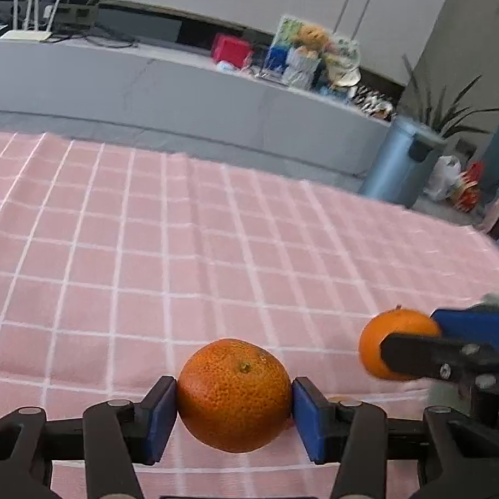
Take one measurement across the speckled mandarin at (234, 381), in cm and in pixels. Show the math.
Physical size ~ 4.3 cm
Edges: (234, 339), (234, 452)
Size in the image = 452 - 339 = 113 px
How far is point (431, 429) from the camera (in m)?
0.086
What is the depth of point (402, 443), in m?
0.094
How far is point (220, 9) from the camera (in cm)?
144.2
